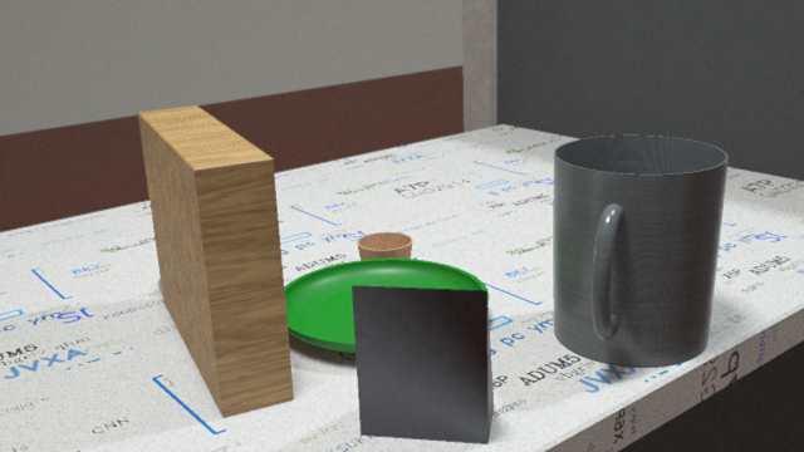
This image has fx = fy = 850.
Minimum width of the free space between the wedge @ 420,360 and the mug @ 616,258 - 0.067 meters
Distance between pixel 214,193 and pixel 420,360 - 0.131 meters
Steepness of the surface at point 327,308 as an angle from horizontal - 0 deg
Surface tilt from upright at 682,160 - 0 deg
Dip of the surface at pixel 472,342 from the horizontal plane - 90 deg
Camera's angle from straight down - 72 deg
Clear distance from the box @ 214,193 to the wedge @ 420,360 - 0.045 meters
